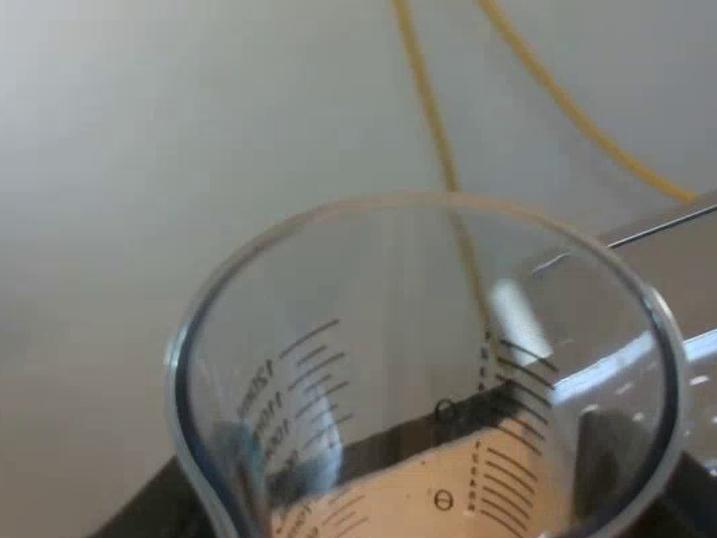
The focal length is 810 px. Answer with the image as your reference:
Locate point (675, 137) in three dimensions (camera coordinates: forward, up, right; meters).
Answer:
(1.106, 0.178, 0.431)

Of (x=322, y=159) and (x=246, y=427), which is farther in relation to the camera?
(x=322, y=159)

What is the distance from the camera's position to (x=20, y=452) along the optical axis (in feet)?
4.411

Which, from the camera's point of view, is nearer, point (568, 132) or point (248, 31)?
point (248, 31)

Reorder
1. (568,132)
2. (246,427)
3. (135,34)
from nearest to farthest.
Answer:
(246,427), (135,34), (568,132)

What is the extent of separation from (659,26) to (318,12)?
1.365ft

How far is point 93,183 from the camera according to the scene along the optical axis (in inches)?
40.86

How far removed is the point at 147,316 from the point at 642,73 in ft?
2.469

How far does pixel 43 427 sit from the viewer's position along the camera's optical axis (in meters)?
1.312

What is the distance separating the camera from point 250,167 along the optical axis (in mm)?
1057

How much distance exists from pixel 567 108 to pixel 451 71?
16.5cm

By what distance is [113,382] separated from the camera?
126.9 centimetres

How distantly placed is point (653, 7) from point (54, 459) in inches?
44.46

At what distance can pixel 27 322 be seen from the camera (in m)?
1.167

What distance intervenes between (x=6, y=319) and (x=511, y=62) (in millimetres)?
765

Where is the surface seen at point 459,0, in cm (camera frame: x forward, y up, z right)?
(94.8, 30.8, 11.6)

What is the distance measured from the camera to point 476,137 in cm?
107.9

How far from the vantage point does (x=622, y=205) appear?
1.179 metres

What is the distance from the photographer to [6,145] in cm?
98.7

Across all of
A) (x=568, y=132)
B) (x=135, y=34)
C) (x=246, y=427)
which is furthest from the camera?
(x=568, y=132)

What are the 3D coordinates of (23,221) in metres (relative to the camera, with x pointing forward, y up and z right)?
(1.058, 0.059, -0.421)

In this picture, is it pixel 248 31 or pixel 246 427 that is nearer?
pixel 246 427
